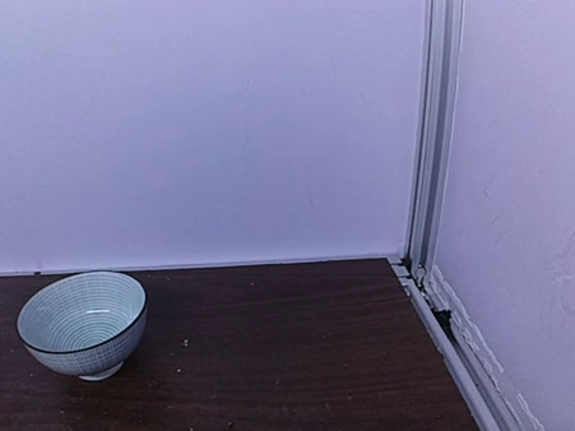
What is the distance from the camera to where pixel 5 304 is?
16.17 inches

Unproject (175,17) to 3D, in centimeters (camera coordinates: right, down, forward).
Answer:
(-11.7, -20.5, 40.6)

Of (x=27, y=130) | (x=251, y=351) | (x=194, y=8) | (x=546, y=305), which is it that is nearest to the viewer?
(x=546, y=305)

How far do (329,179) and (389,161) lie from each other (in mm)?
72

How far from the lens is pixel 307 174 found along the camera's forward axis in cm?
48.3

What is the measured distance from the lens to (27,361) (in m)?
0.329

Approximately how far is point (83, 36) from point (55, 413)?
0.365m

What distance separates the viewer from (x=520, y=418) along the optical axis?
306 millimetres

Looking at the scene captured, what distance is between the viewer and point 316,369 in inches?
13.09

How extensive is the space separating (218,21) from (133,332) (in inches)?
12.18

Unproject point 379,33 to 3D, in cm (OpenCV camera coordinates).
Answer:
(9.5, -19.5, 42.8)

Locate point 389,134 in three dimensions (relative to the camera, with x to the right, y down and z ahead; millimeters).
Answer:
(114, -92, 473)

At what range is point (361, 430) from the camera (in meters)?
0.273

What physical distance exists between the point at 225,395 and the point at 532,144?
0.313 meters

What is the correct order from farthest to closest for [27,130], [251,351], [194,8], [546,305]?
[27,130] > [194,8] > [251,351] > [546,305]

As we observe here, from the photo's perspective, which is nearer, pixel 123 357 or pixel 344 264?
pixel 123 357

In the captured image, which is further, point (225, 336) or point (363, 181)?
point (363, 181)

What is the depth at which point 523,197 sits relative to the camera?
32.3 centimetres

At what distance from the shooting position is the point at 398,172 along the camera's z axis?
49.0 cm

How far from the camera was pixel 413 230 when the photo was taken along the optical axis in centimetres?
50.6

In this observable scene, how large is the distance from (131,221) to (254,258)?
153 millimetres

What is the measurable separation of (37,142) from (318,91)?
12.67 inches

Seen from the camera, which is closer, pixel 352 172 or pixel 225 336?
pixel 225 336
